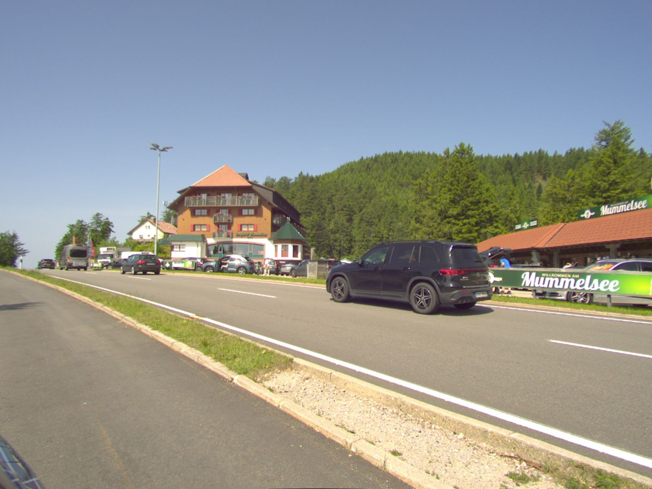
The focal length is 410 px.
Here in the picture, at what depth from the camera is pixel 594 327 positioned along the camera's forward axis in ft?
25.0

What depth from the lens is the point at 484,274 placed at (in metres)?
8.31

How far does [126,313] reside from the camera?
8873 mm

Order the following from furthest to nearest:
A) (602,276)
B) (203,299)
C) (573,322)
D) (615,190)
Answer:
(615,190) > (203,299) > (602,276) > (573,322)

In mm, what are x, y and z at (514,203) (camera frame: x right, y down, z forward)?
(36701, -7779, 80047)

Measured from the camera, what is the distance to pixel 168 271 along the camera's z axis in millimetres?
33464

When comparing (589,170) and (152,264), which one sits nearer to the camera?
(152,264)

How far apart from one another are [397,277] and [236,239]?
68336 millimetres

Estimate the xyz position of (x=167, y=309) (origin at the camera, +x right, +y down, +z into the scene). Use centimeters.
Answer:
(-385, 154, 980)

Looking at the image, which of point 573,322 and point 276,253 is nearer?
point 573,322

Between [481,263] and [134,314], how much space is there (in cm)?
731

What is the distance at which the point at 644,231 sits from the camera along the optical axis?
26.9m

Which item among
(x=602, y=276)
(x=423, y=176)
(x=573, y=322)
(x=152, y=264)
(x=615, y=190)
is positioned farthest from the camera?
(x=423, y=176)

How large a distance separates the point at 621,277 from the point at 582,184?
64.0 m

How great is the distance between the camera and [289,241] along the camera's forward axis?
7260 centimetres

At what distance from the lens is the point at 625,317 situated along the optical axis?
29.2 ft

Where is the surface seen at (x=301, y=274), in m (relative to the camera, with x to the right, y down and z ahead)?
(-1.86, 2.17, 30.68)

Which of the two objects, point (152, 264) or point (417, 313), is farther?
point (152, 264)

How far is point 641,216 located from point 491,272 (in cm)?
3105

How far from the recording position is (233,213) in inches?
2990

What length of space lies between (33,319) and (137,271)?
734 inches

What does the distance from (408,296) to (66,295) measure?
11.5 metres

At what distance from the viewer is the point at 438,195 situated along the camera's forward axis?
67993mm
